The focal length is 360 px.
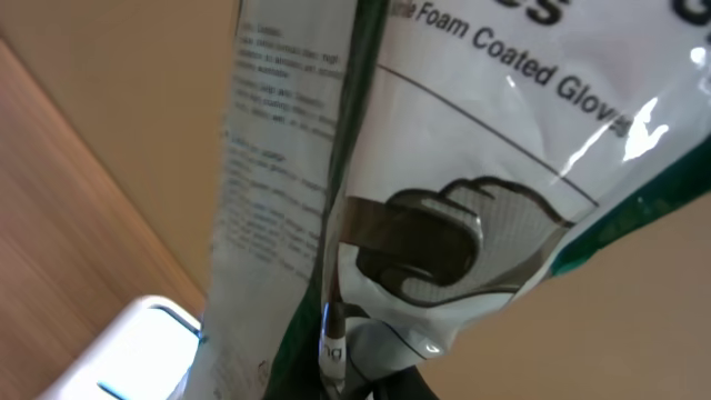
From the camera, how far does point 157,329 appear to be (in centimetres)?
35.6

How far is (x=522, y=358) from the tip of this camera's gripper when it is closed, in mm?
380

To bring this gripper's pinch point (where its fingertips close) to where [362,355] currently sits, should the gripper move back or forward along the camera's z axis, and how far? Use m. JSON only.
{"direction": "back", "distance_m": 0.028}

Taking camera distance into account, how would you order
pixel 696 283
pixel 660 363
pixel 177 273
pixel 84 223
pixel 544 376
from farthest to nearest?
pixel 177 273
pixel 84 223
pixel 544 376
pixel 660 363
pixel 696 283

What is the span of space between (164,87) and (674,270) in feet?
1.75

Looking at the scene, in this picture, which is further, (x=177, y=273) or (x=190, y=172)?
(x=177, y=273)

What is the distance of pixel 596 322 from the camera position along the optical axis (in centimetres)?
35.1

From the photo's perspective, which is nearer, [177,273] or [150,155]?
[150,155]

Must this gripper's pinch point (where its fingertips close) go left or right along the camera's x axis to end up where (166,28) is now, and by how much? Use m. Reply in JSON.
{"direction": "left", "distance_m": 0.195}

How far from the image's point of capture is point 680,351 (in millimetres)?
337

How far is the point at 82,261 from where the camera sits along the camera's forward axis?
40.5 centimetres

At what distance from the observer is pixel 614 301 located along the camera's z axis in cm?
33.7

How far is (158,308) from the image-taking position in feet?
1.19

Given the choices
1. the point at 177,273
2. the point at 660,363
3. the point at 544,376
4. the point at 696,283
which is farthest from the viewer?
the point at 177,273

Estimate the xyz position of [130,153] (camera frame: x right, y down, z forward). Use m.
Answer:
(-0.282, -0.058, 0.456)

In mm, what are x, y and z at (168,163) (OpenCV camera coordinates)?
(-228, -44, 445)

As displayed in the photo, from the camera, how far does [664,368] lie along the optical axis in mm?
348

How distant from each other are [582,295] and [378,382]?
1.188 ft

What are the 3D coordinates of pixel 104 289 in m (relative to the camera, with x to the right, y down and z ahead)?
(-0.285, 0.104, 0.412)

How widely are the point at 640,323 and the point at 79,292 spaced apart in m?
0.57

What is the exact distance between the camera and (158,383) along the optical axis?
0.34 m

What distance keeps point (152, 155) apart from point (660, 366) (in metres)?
0.60

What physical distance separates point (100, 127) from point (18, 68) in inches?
4.71

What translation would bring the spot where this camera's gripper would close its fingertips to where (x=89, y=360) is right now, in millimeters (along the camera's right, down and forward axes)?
(-230, 107, 217)

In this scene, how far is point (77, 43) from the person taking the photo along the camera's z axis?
1.356ft
